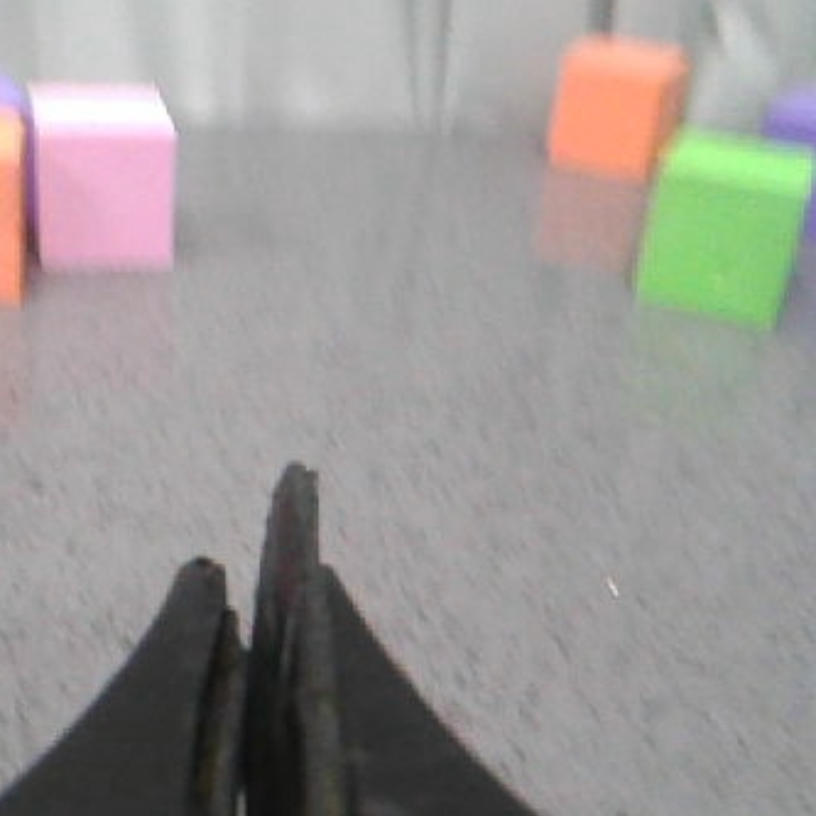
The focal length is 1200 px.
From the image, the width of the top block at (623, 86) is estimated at 7.1 centimetres.
